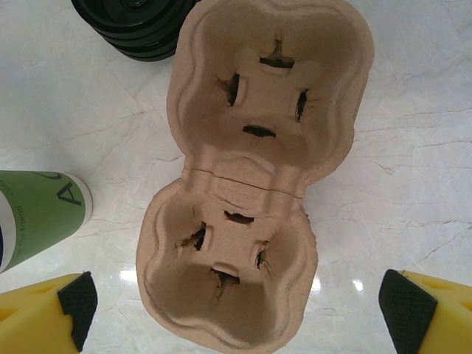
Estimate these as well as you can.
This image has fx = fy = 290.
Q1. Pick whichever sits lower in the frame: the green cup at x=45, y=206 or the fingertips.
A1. In the frame, the fingertips appear lower than the green cup at x=45, y=206.

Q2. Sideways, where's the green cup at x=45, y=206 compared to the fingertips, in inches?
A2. My estimate is 6.0 in left.

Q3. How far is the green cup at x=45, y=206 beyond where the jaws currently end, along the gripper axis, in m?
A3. I'd say 0.127 m.

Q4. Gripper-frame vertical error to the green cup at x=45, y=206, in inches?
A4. Move the gripper 1.9 in down.

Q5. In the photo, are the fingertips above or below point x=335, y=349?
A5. The fingertips appear above point x=335, y=349 in the photo.

